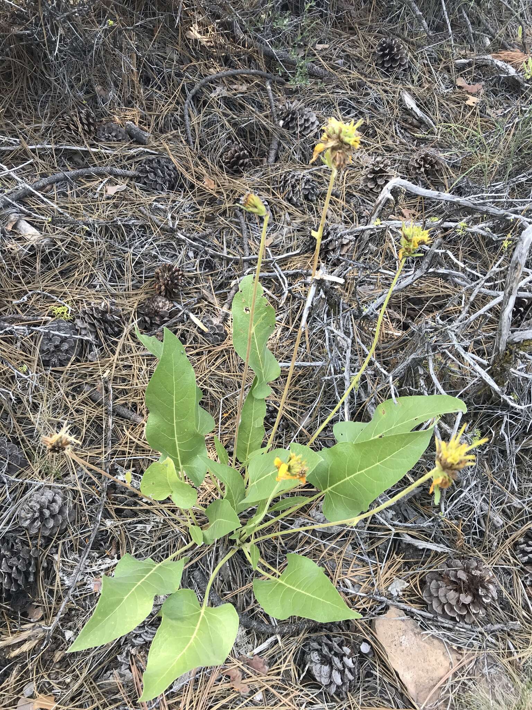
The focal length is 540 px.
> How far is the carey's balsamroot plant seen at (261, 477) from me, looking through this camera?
0.591 meters.
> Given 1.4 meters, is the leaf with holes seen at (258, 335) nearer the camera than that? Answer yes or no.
Yes.
